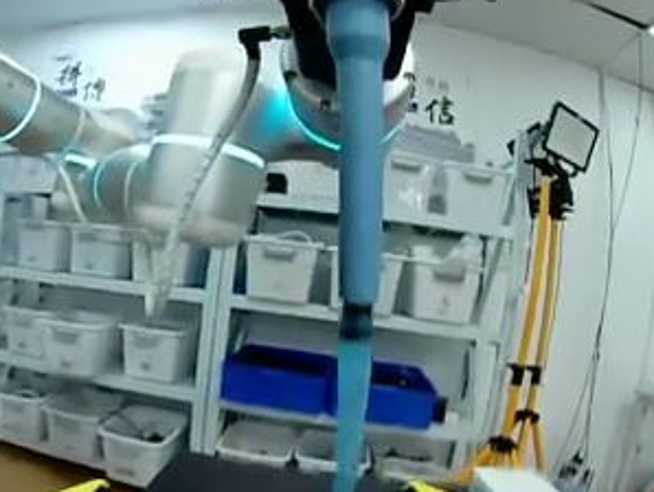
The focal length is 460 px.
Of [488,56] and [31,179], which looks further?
[488,56]

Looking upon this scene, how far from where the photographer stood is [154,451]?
1.597m

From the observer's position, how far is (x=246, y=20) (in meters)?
2.493

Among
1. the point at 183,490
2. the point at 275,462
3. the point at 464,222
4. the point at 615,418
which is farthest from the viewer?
the point at 615,418

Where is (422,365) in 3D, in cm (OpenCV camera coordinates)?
(49.4, 58.9, 226.5)

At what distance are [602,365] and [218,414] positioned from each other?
2123 mm

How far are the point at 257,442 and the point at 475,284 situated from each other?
44.60 inches

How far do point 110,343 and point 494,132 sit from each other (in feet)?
7.283

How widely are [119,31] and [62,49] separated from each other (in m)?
0.416

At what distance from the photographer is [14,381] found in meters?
1.966

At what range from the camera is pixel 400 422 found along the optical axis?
1.685 metres

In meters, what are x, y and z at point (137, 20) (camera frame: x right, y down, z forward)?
(-1.116, -1.472, 2.508)

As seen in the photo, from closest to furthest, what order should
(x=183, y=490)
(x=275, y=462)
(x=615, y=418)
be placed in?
(x=183, y=490) → (x=275, y=462) → (x=615, y=418)

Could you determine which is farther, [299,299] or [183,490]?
[299,299]

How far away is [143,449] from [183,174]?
1608 millimetres

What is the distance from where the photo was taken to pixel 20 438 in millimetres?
1725

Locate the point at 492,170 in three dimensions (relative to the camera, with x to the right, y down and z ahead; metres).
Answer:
(0.688, -0.329, 1.825)

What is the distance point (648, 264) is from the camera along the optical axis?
2335mm

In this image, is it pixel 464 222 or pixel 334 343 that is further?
pixel 334 343

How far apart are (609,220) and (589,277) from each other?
14.55 inches

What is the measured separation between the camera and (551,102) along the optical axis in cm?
242.1

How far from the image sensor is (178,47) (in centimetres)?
248.0

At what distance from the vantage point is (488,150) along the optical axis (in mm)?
2384
